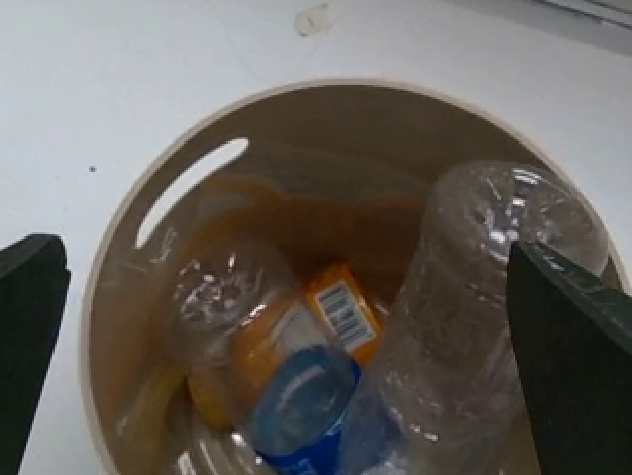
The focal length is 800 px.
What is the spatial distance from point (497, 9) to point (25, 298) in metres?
0.55

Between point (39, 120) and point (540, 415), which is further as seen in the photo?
point (39, 120)

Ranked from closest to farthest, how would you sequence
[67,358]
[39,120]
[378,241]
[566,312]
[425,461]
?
[566,312], [425,461], [378,241], [67,358], [39,120]

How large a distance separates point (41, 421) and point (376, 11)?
0.38 metres

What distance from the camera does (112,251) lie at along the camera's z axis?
0.29 m

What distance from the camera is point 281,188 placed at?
0.36 metres

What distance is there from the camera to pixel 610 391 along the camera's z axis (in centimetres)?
10.0

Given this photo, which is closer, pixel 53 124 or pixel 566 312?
pixel 566 312

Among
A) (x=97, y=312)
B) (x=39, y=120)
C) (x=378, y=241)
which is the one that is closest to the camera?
(x=97, y=312)

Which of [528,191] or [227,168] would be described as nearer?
[528,191]

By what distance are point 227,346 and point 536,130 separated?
31.7 cm

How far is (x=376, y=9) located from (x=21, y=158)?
287 millimetres

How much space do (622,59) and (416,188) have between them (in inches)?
13.09

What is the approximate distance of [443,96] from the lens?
30.3cm

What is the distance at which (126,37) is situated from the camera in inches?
22.93

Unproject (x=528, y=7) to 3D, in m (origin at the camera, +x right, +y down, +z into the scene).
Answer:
(0.168, -0.182, 0.615)

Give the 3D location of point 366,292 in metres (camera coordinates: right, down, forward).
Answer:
(0.029, 0.031, 0.462)

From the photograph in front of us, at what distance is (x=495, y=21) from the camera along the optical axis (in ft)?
2.00

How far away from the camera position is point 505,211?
28.2 cm

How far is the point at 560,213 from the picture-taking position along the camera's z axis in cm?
29.2

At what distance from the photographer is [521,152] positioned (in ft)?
0.99

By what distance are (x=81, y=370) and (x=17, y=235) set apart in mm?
298

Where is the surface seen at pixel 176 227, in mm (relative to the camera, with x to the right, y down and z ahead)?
(-58, -5, 333)
